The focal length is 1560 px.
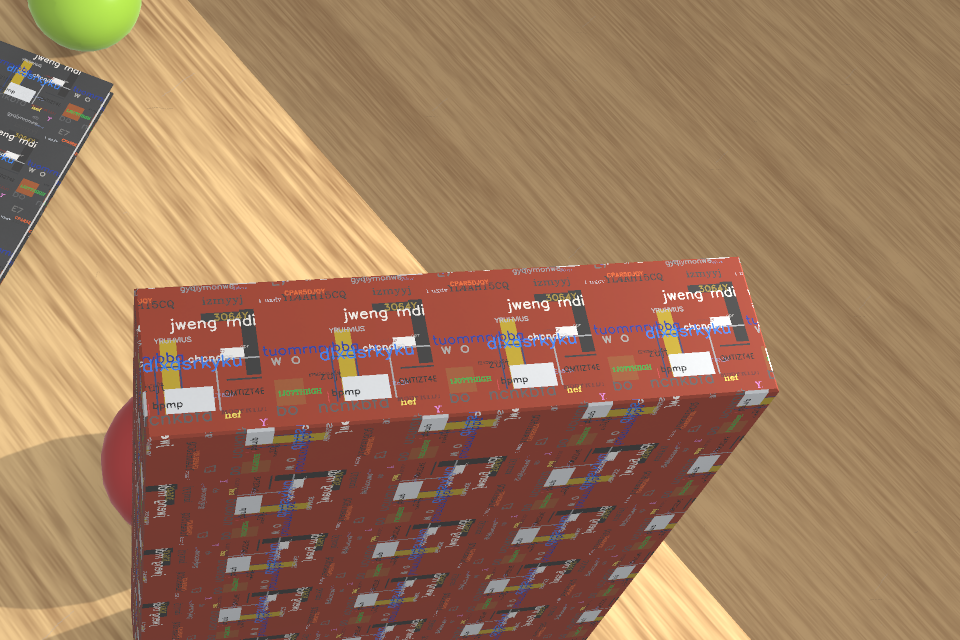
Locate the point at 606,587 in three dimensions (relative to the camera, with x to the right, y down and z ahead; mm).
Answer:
(52, 110, 642)

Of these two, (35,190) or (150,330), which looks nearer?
(150,330)

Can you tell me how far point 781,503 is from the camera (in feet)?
6.17

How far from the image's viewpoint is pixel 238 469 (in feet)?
1.56

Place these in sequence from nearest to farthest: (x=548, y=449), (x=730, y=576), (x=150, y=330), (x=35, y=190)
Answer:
1. (x=150, y=330)
2. (x=548, y=449)
3. (x=35, y=190)
4. (x=730, y=576)

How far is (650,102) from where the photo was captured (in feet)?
7.08

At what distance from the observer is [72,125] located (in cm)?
82.2

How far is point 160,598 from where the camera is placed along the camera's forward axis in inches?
22.04

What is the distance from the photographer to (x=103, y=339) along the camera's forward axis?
773mm

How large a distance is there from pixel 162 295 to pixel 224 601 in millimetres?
153

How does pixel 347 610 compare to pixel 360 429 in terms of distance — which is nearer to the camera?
pixel 360 429

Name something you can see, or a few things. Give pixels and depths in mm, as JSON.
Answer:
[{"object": "box", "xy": [428, 446], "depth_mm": 485}]

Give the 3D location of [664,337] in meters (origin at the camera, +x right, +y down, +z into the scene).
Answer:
(0.059, 0.006, 0.497)

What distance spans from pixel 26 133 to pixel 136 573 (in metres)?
0.30

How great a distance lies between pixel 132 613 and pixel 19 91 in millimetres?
300

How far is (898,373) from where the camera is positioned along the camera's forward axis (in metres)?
2.01

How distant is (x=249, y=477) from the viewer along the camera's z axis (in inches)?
18.93

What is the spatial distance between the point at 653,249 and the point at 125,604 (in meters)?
1.40
